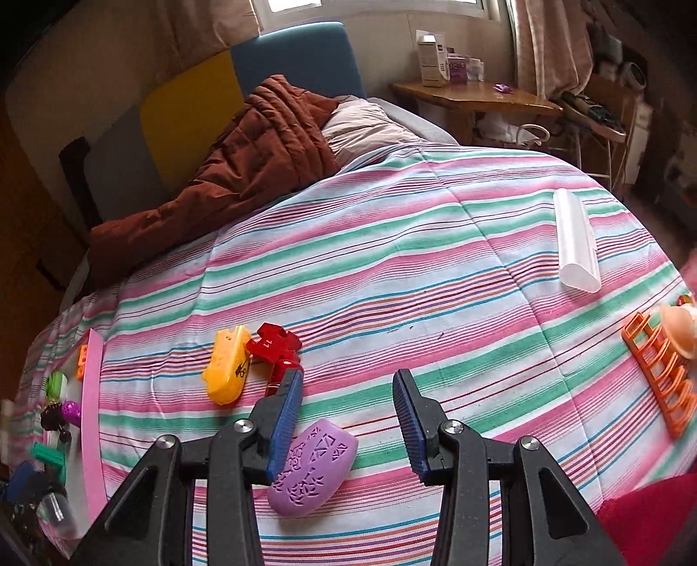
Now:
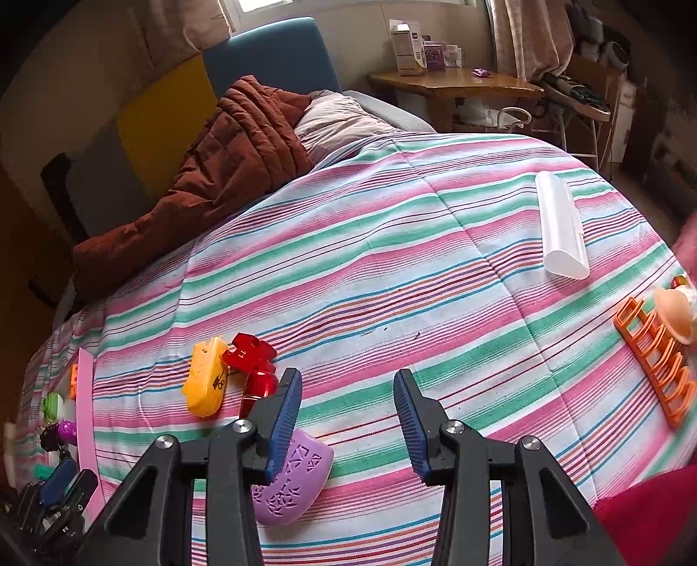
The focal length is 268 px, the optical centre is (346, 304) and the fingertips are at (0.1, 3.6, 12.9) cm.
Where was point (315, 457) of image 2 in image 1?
[341, 447]
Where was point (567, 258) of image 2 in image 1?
[581, 272]
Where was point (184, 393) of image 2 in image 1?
[204, 379]
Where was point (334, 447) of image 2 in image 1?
[358, 438]
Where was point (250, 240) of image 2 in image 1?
[276, 234]
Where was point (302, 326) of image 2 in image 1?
[330, 320]
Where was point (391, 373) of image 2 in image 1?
[416, 369]
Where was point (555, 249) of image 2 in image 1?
[571, 262]
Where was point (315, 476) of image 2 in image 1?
[339, 465]
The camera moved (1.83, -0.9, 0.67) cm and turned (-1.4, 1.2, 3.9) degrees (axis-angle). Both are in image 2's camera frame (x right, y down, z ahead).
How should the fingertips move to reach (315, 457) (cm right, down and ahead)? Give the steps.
Match in image 1: (341, 447)
Lens distortion: too large to triangulate
Estimated depth: about 14.1 cm
Right of the camera: about -1.9 cm
Down from the camera: about 9.2 cm
Offset = (right, down, depth) - fingertips = (-1.9, 9.2, 14.1) - (0.1, 3.6, 12.9) = (-2.0, 5.6, 1.2) cm
Between the fingers? no
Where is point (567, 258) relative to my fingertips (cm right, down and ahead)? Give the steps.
Match in image 1: (581, 272)
Lens distortion: too large to triangulate
Estimated depth: about 17.3 cm
Right of the camera: about 19.3 cm
Down from the camera: about -4.0 cm
Offset = (right, down, depth) - fingertips = (19.3, -4.0, 17.3) - (0.1, 3.6, 12.9) = (19.2, -7.6, 4.4) cm
Between the fingers? no
